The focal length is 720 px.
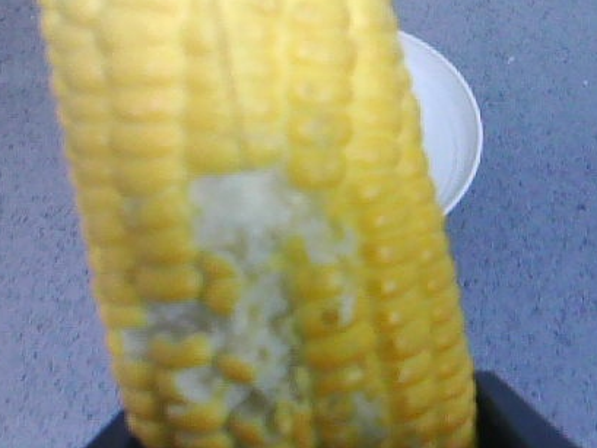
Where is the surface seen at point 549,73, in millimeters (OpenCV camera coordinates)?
(187, -112, 538)

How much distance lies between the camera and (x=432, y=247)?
9.4 centimetres

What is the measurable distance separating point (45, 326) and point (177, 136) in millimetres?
393

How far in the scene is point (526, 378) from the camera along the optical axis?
0.416 meters

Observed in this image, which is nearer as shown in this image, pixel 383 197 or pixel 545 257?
pixel 383 197

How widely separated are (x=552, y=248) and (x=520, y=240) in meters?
0.021

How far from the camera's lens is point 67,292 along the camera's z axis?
1.495ft

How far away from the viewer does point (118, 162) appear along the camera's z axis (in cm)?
8.6

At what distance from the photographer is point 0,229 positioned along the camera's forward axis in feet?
1.586

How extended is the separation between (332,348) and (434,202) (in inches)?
0.95

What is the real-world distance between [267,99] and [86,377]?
0.377 metres

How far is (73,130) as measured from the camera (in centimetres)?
8.7

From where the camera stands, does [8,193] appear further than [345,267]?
Yes

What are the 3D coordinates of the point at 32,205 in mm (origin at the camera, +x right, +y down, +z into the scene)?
(-180, -12, 494)

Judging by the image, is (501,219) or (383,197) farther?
(501,219)

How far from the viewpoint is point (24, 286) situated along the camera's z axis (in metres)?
0.459

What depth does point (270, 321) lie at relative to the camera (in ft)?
0.291

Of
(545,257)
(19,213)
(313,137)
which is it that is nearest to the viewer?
(313,137)

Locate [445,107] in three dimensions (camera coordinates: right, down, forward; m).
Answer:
(0.104, -0.082, 0.509)

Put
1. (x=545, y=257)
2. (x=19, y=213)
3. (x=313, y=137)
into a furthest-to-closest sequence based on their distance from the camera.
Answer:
(x=19, y=213) > (x=545, y=257) > (x=313, y=137)

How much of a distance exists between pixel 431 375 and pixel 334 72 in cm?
4.1

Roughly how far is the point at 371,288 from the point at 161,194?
0.028m

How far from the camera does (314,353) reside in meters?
0.090
